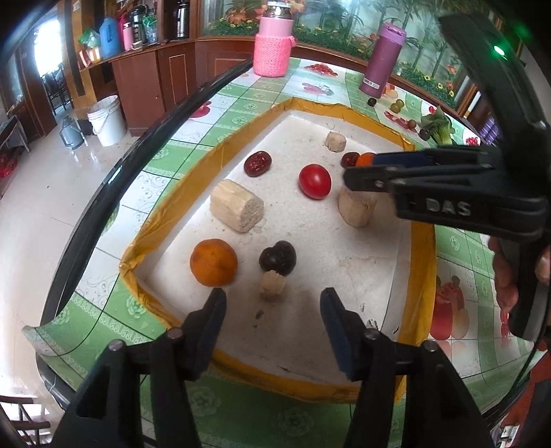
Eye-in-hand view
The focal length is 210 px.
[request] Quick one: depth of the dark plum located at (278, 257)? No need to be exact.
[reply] 0.14 metres
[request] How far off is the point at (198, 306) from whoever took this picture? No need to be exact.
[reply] 0.13 metres
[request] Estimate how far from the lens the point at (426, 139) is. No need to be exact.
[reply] 0.33 metres
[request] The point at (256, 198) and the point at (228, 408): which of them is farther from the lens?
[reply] the point at (256, 198)
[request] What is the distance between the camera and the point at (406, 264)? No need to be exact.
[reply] 0.15 metres
